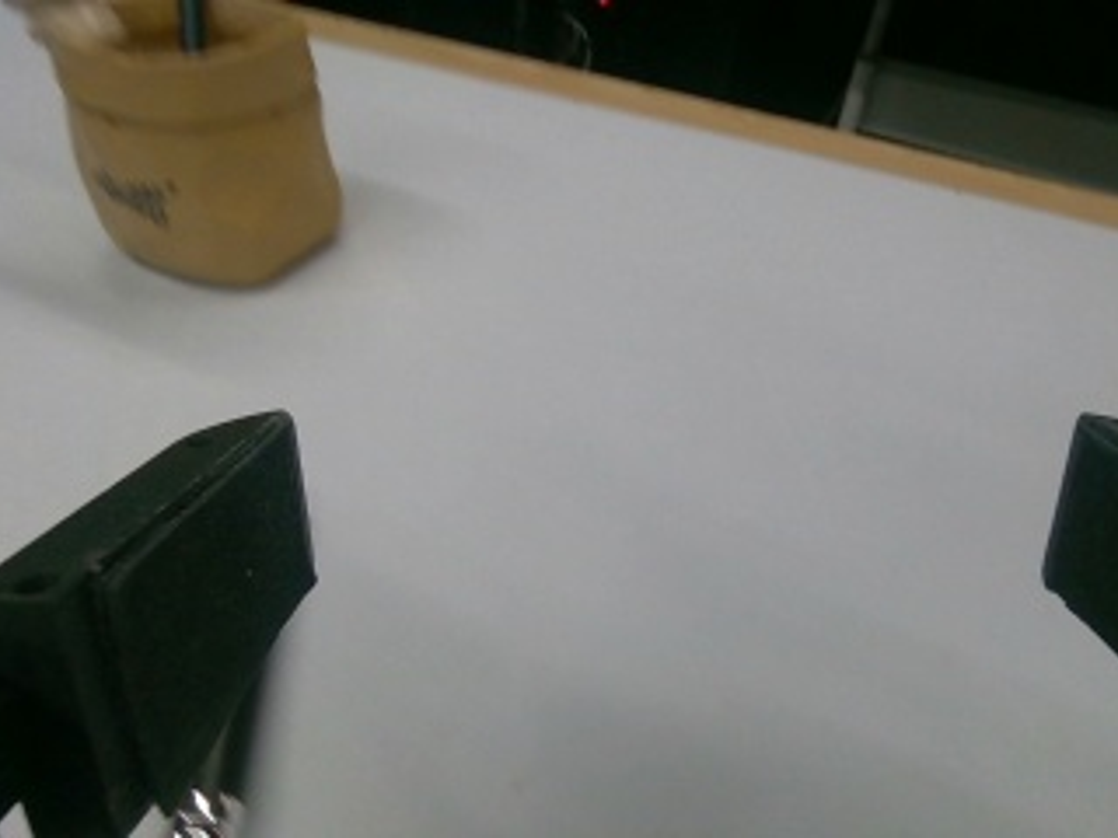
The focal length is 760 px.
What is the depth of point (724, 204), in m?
0.334
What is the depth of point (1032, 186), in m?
0.411
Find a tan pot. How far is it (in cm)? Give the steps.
Pixel: (197, 127)
Edge pixels: (81, 167), (319, 111)
Size in the image = √((319 - 81)² + (167 - 111)²) = 244 px
Real size ≈ 7.8 cm
Depth = focal length × real size / size in the image = 760 × 7.8 / 244 = 24.3 cm
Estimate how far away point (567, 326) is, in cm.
26.0
